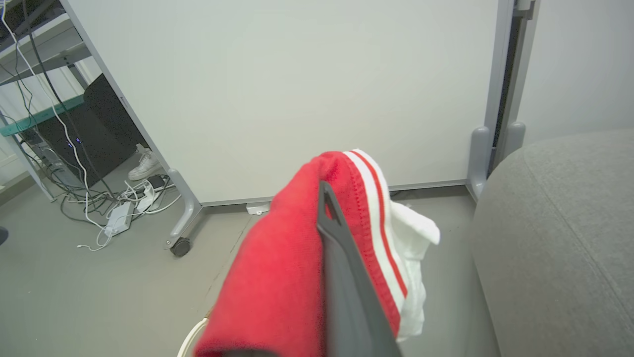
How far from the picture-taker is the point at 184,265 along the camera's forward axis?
0.778 m

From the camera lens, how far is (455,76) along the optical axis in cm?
52.7

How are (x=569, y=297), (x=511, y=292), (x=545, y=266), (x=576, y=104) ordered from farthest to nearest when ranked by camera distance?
(x=576, y=104), (x=511, y=292), (x=545, y=266), (x=569, y=297)

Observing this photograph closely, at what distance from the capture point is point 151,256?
0.850 metres

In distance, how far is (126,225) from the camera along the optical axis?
103.2 cm

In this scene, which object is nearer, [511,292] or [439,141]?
[511,292]

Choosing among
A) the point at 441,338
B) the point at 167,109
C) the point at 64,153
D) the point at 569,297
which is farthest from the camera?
the point at 64,153

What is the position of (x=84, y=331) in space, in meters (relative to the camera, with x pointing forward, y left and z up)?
(0.656, 0.664, -0.447)

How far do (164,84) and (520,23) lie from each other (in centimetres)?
84.2

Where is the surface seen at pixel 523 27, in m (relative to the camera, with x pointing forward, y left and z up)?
(0.455, -0.418, 0.300)

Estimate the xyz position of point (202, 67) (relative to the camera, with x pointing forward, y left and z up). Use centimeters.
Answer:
(60.3, 28.1, 27.8)

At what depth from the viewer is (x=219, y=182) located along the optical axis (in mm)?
831

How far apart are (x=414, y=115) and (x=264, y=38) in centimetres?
40.0

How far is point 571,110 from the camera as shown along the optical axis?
1.726 feet

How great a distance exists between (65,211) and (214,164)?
1.244 meters

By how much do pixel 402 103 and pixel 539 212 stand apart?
1.253ft

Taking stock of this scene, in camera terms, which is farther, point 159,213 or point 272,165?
point 159,213

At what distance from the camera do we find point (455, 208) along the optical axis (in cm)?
70.0

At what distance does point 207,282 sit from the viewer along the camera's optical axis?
700mm

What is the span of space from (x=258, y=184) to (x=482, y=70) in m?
0.678

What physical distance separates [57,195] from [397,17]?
222.1cm

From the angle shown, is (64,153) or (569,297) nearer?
(569,297)

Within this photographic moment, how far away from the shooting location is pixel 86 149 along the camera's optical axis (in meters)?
1.486
